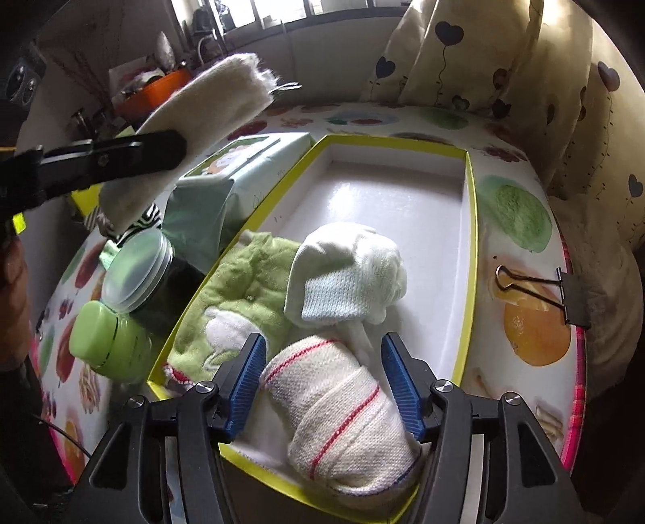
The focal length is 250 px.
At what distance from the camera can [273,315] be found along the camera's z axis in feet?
0.440

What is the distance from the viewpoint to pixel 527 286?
13.4 centimetres

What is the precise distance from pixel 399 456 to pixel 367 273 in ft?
0.263

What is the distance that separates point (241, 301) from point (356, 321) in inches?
2.63

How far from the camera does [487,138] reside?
0.264 metres

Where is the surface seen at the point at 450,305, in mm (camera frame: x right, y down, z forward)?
(80, 20, 138)

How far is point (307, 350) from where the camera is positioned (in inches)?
3.89

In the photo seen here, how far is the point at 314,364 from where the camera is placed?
9.4 centimetres

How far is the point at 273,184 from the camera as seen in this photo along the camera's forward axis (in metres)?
0.191

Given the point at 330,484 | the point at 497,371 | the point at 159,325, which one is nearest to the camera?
the point at 330,484

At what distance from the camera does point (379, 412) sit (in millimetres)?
82

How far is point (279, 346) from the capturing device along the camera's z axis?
5.32 inches

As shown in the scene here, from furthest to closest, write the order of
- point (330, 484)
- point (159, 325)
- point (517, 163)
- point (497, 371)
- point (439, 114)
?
point (439, 114), point (517, 163), point (159, 325), point (497, 371), point (330, 484)

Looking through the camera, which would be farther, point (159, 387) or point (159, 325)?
point (159, 325)

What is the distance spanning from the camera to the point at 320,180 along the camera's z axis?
239mm

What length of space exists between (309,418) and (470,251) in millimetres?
131

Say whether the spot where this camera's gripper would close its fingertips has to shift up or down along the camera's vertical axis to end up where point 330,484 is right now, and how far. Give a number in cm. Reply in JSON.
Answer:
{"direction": "down", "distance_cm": 4.6}

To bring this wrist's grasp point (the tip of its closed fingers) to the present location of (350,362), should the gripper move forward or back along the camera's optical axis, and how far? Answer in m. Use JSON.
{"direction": "back", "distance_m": 0.030}

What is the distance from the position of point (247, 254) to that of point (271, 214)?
60 mm

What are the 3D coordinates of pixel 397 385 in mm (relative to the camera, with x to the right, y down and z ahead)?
(30, 44, 87)

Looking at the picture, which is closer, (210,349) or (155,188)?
(155,188)

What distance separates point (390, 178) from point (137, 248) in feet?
0.767

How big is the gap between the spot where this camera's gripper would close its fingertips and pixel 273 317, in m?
0.031

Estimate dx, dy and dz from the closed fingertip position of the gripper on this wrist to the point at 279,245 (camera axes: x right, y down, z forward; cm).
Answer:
(-2.7, -5.4, 2.0)

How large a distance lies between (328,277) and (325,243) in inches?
0.67

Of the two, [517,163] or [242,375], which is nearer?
[242,375]

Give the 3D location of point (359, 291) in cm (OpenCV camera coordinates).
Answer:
(1.7, 0.8, 11.0)
